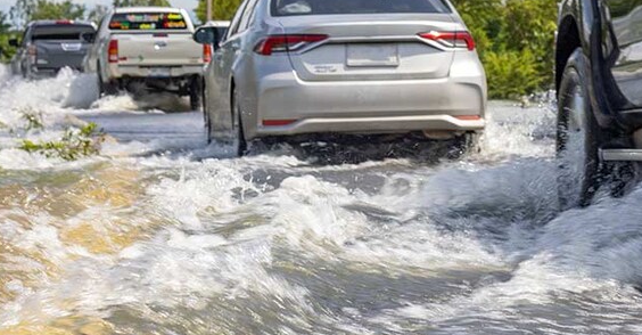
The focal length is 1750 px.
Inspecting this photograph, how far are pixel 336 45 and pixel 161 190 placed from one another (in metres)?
3.28

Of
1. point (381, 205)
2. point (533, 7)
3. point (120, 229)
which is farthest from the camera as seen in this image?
point (533, 7)

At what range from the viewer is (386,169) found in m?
12.6

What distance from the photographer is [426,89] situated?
42.1 feet

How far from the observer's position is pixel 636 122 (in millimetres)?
8116

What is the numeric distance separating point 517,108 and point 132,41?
6.21 meters

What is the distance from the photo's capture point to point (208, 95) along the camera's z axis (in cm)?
1585

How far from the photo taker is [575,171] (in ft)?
29.7

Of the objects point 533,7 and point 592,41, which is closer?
point 592,41

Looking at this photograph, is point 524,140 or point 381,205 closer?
point 381,205

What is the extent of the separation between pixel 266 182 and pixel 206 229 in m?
2.83

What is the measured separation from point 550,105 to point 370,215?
1320 cm

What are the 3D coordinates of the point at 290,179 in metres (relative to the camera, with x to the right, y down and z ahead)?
(-0.17, 0.07, 10.14)

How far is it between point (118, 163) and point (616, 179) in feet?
17.3

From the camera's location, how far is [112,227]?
26.3 ft

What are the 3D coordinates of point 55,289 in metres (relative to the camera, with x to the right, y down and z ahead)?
(-0.90, 0.41, 6.02)

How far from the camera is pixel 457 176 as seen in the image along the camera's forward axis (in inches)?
407

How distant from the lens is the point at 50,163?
42.8 ft

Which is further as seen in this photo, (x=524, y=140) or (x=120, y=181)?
(x=524, y=140)

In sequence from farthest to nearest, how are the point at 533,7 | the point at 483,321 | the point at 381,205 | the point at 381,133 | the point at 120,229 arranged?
the point at 533,7, the point at 381,133, the point at 381,205, the point at 120,229, the point at 483,321

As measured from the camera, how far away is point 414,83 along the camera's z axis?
12815 millimetres

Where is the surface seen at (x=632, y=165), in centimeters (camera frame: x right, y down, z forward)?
(157, -1, 878)

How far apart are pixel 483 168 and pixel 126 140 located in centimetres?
782
